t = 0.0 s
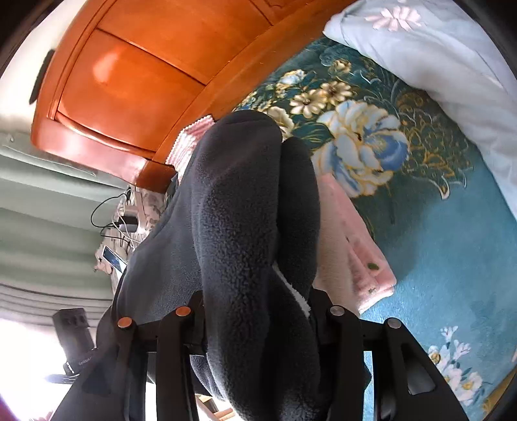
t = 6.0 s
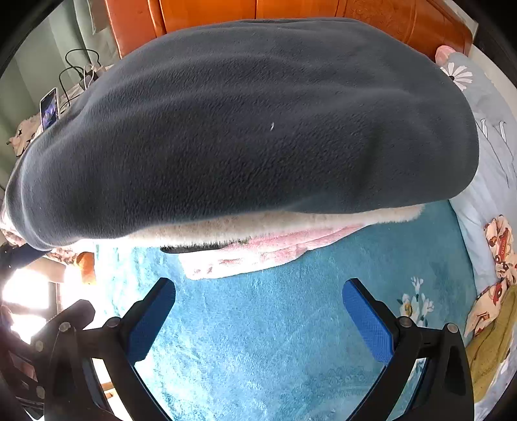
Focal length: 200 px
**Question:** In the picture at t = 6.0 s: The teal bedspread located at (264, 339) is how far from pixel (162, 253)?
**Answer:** 19.6 centimetres.

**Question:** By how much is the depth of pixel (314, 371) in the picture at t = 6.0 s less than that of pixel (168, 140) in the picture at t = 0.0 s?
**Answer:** 30.3 centimetres.

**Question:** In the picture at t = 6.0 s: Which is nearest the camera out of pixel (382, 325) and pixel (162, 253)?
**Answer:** Pixel (382, 325).

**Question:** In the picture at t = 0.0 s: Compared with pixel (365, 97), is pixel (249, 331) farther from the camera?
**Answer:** No.

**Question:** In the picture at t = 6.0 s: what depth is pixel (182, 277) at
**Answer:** 26.7 centimetres.

